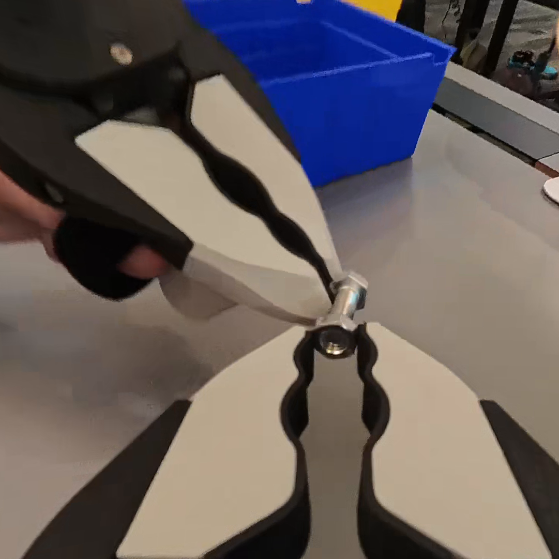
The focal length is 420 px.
Tell me: the spot at pixel (408, 128) or the spot at pixel (317, 426), which is nearer the camera? Answer in a sentence.
The spot at pixel (317, 426) is nearer.

distance camera the spot at pixel (401, 174)
Answer in inches. Answer in a sentence.
Its depth is about 17.9in.

From where this photo was taken, how far away is the spot at pixel (253, 362), in inches? Tell me briefly.
4.2in, roughly.

From where the camera is, is the spot at pixel (123, 330) the more distant one compared to the spot at pixel (373, 262)?
No.

Checking: how far is the spot at pixel (348, 405) from my camera right now, in inches? Answer in a sentence.
The depth is 9.4in.

What's the as-the-crow-flies distance from the spot at pixel (317, 426) to the spot at pixel (253, 362), in inches? Tell me briefly.
Straight line: 5.5in.

how far is the spot at pixel (373, 262) from the spot at pixel (123, 330) in real life
Answer in inches. Tell me briefly.
About 7.6in.

